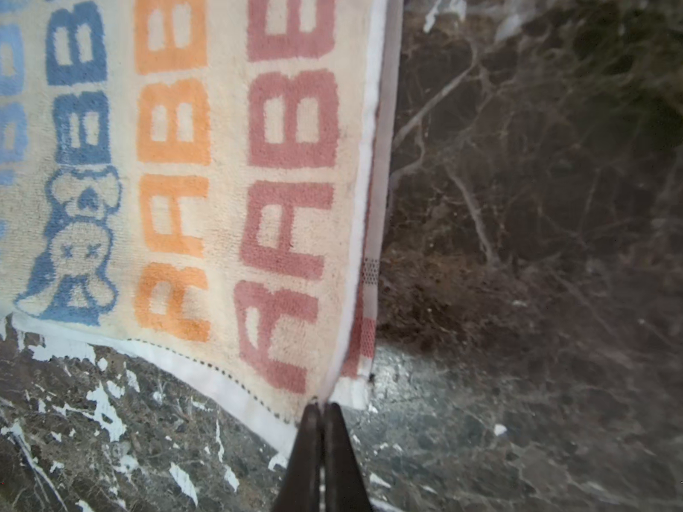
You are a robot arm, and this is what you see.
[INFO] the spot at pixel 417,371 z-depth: 128 millimeters
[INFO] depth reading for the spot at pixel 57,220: 144 millimeters
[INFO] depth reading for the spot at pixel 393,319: 127 millimeters
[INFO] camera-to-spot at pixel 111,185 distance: 137 millimeters
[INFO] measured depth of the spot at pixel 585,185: 105 millimeters
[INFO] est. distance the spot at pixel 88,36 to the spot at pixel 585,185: 222 millimeters
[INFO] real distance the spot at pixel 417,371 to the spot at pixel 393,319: 23 millimeters
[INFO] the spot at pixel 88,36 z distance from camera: 130 millimeters
